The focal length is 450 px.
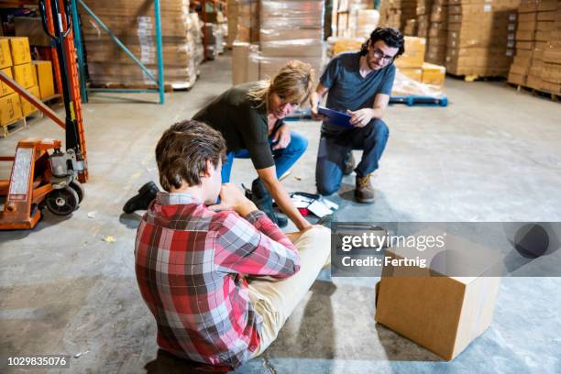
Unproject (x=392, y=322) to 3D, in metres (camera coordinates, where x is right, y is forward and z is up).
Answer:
(0.56, 2.22, -0.67)

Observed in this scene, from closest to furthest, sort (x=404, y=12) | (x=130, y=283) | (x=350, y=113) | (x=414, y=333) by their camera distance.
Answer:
(x=414, y=333) → (x=130, y=283) → (x=350, y=113) → (x=404, y=12)

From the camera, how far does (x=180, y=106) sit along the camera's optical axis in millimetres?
7535

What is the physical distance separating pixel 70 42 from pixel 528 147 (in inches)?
203

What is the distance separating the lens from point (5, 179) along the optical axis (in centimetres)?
418

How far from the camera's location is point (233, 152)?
298cm

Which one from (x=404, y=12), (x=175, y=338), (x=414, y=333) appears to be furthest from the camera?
(x=404, y=12)

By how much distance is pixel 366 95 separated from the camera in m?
3.83

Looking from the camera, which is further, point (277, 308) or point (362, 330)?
point (362, 330)

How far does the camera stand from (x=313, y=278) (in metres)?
2.08

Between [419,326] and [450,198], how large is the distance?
2.06 meters

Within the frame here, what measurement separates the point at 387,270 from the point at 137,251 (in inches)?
46.8

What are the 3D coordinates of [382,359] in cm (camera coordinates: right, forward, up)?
(47, 204, -79)

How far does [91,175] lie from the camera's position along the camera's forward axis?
14.0ft

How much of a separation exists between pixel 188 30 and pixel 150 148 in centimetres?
428

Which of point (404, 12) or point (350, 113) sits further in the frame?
point (404, 12)

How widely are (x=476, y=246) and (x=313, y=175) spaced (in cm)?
236

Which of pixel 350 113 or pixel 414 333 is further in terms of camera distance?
pixel 350 113

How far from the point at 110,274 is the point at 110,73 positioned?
6.73 metres

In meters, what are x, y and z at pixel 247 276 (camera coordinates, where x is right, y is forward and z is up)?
(-0.15, 2.03, -0.41)

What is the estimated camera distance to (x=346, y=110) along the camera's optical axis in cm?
388

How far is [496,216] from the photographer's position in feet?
11.7

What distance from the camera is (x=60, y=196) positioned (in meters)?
3.36
